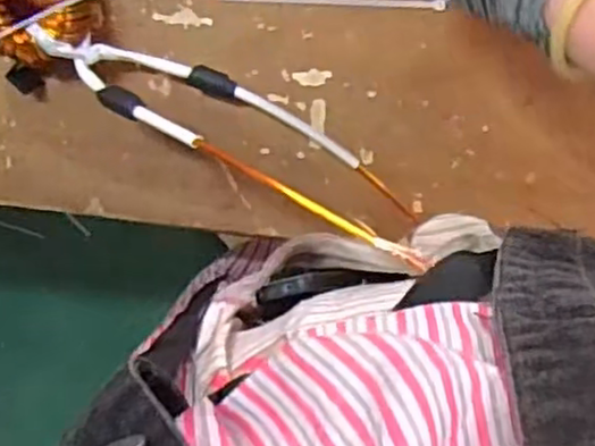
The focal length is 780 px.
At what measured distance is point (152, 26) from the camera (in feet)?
1.699

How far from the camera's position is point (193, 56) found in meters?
0.520

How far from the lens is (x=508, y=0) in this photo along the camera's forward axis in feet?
1.233

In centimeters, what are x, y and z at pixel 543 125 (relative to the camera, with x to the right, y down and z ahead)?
(16.0, -6.4, 50.2)

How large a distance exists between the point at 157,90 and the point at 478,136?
0.216 metres

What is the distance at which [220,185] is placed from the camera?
529mm

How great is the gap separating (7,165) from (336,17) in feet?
0.808

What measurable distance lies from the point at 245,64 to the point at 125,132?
3.69 inches

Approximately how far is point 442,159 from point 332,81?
8.9 cm

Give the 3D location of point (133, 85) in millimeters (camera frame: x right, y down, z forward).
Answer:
(-111, -93, 527)

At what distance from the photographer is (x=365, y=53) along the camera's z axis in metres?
0.507

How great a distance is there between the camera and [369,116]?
51.3 cm

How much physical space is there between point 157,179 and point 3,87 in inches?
4.70

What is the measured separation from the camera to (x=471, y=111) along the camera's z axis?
19.95 inches

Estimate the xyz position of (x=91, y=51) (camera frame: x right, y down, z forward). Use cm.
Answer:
(-13.2, -11.0, 49.7)

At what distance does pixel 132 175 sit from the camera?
53.9 cm

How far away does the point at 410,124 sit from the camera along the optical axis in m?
0.512

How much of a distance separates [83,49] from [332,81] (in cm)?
16.1
